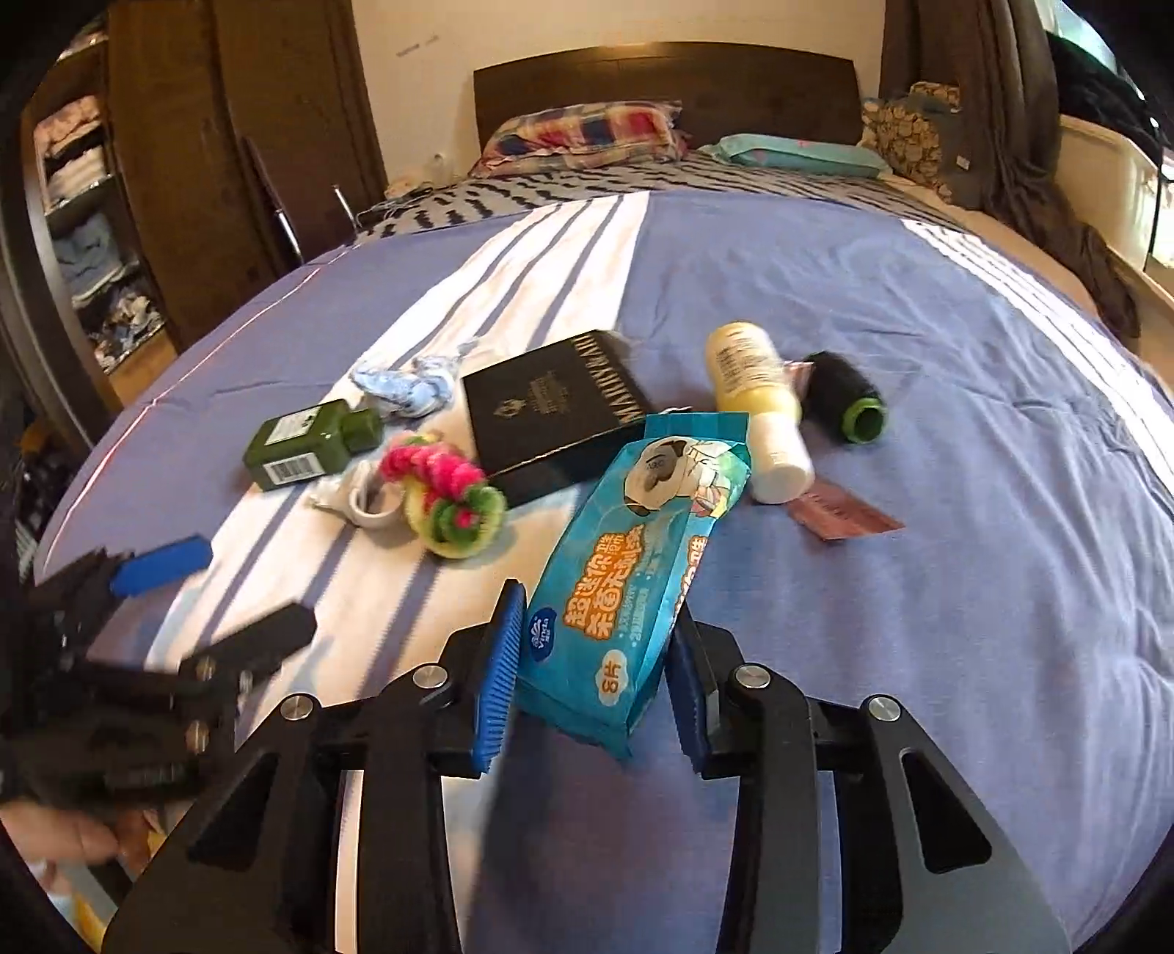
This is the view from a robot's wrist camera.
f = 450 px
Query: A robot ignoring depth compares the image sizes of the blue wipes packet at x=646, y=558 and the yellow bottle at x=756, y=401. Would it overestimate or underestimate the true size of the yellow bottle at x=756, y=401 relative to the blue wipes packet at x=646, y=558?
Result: underestimate
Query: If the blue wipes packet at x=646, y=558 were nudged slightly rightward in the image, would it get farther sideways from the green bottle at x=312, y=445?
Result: yes
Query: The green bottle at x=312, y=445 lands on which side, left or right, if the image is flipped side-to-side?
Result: right
